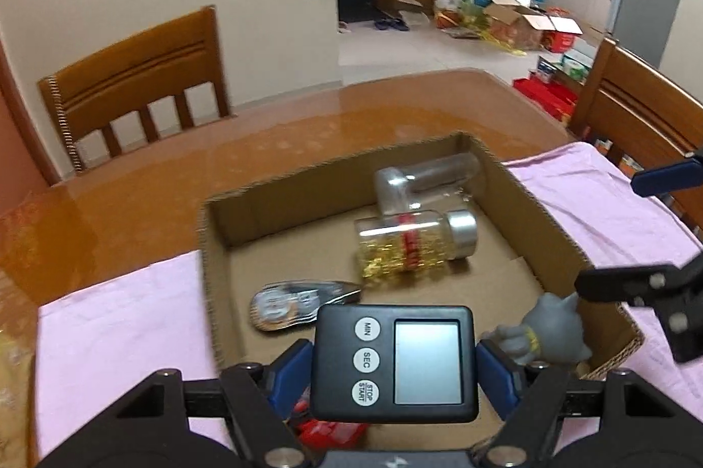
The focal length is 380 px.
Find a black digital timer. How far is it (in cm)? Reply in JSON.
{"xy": [394, 363], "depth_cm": 13.7}
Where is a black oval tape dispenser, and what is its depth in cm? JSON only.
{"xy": [299, 304], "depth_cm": 27.5}
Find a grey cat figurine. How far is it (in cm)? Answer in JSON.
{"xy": [553, 332], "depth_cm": 23.5}
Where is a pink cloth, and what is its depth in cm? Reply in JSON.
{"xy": [121, 322], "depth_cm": 27.8}
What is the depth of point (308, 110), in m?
0.500
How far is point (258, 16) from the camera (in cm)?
153.7
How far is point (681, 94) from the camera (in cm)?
40.1
